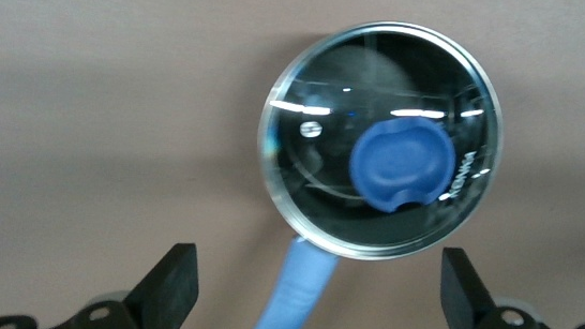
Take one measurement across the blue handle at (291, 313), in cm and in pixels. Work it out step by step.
True span ≈ 3.1 cm
Endpoints: (268, 302), (306, 320)
Apparent span = sqrt((306 - 268)^2 + (320 - 302)^2) = 42 px
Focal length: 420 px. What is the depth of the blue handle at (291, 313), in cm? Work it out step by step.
Distance = focal length * true span / apparent span = 420 * 3.1 / 42 = 31.0 cm
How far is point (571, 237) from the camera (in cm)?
41.7
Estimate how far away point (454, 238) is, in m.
0.40
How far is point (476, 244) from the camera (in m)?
0.41
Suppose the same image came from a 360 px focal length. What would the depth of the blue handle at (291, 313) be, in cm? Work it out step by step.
Distance = focal length * true span / apparent span = 360 * 3.1 / 42 = 26.6 cm
